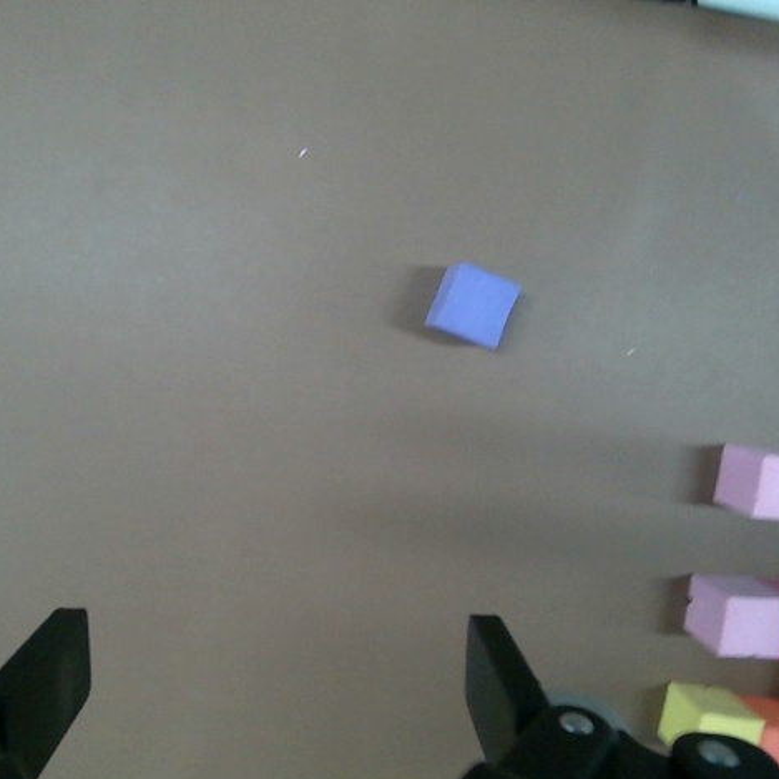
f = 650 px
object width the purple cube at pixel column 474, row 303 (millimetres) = 65
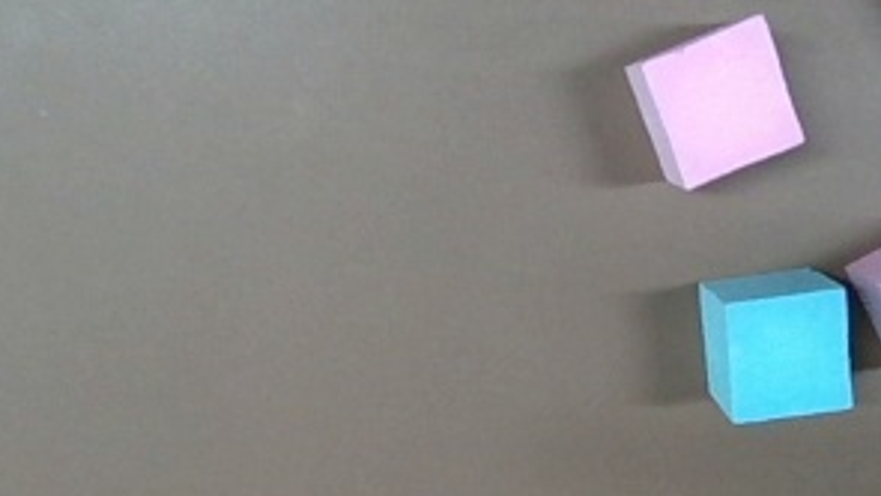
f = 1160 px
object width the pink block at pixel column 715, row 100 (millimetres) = 66
